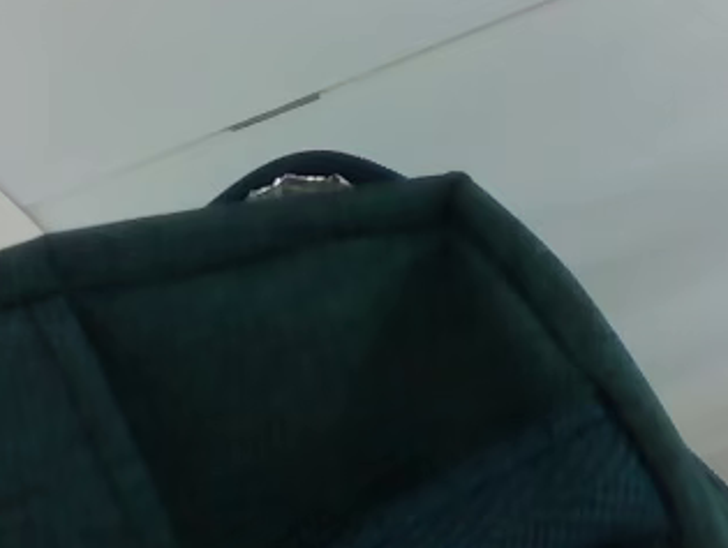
1. Tell me the distance from the viewpoint to the spot at pixel (68, 193).
64.3 centimetres
2. Find the depth of the spot at pixel (396, 105).
65.3 centimetres
3. Compute the depth of the spot at pixel (38, 220) in camera coordinates.
66.2 centimetres
4. I want to know how far the spot at pixel (655, 45) is from the camera.
67.0 centimetres
